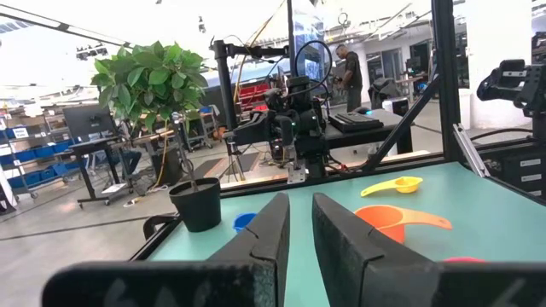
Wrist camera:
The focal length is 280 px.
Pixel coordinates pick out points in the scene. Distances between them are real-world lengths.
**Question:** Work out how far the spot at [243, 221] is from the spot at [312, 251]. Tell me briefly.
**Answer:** roughly 18.7 centimeters

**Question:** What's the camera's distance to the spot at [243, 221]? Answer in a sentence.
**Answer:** The camera is 59.6 centimeters from the spot at [243, 221].

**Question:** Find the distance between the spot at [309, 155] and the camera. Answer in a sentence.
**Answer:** It's roughly 77.7 centimeters from the lens.

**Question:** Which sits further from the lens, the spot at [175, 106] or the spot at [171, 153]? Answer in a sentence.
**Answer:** I'd go with the spot at [171, 153].

